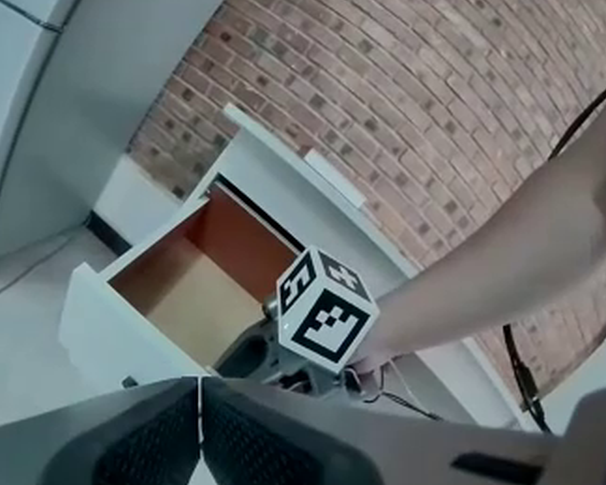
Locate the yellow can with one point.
not in this picture
